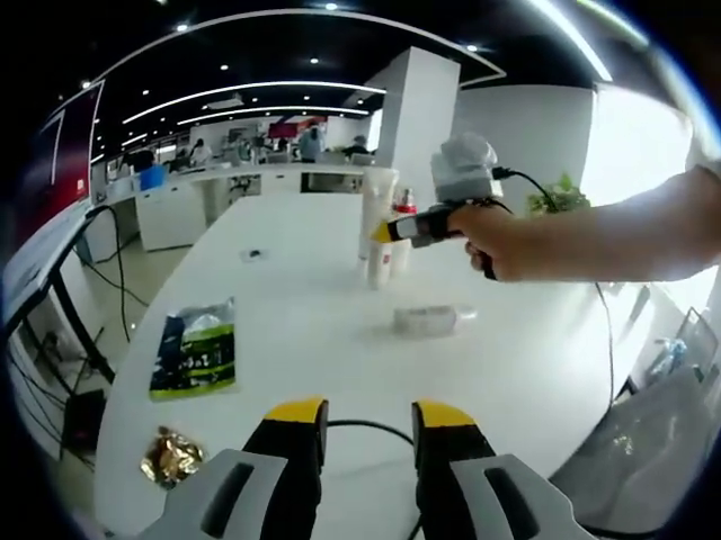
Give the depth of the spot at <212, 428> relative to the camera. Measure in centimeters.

15.7cm.

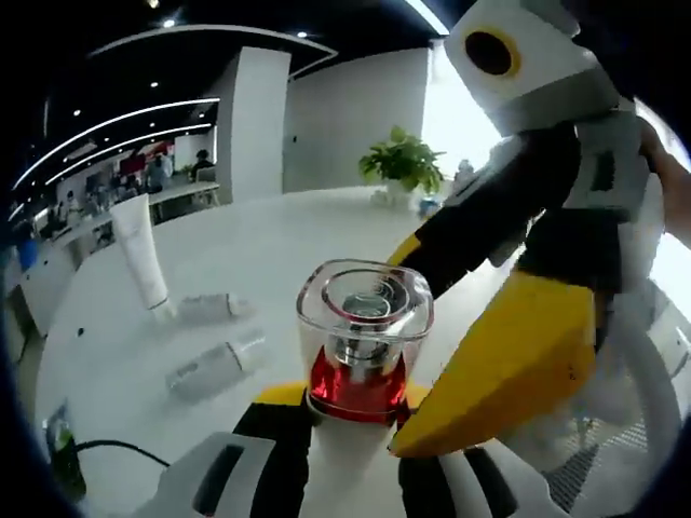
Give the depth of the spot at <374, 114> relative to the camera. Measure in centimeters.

196.1cm.

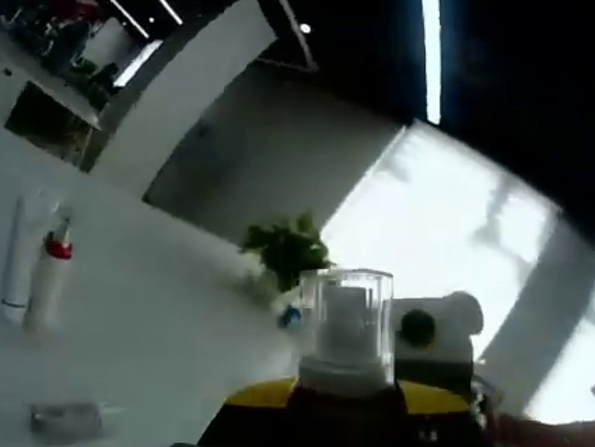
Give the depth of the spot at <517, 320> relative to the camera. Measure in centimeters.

170.6cm.

